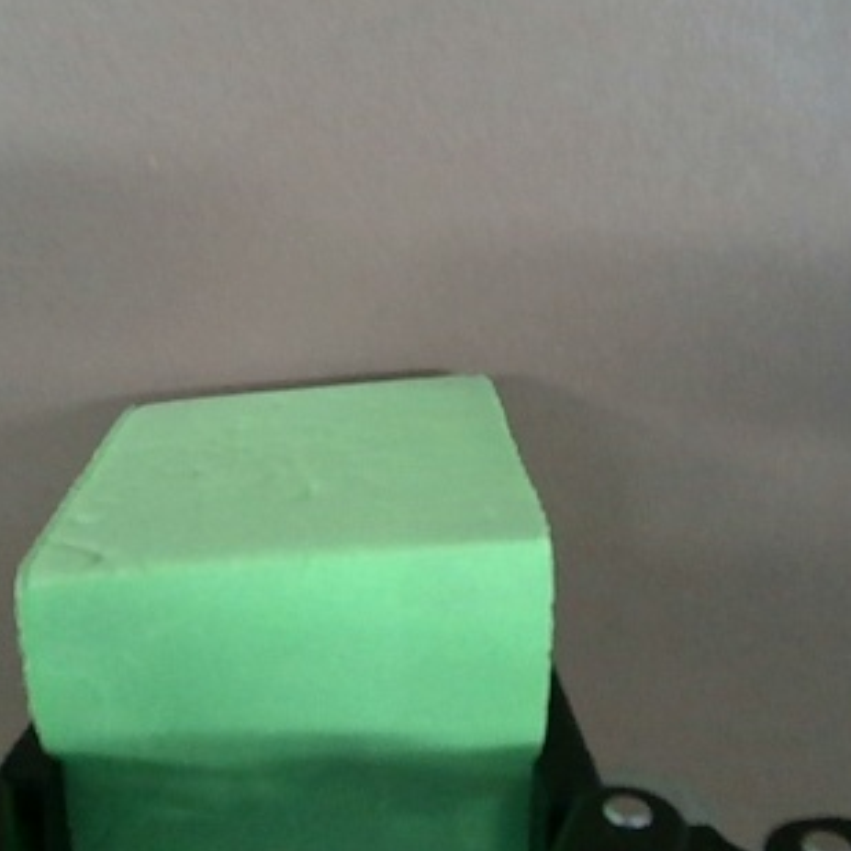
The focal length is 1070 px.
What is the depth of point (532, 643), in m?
0.12
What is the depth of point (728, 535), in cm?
18.7
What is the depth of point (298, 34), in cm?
16.9
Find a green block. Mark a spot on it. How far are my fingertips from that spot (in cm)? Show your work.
Where the fingertips would meet: pixel (316, 740), depth: about 16.4 cm
Green block: pixel (285, 593), depth: about 11.4 cm
Ahead = object depth - fingertip depth = 11.4 - 16.4 = -5.0 cm
Right of the fingertips: about 0.0 cm
Down from the fingertips: about -3.5 cm
Distance = sqrt(ahead^2 + right^2 + down^2) = sqrt((-5.0)^2 + 0.0^2 + (-3.5)^2) = 6.1 cm
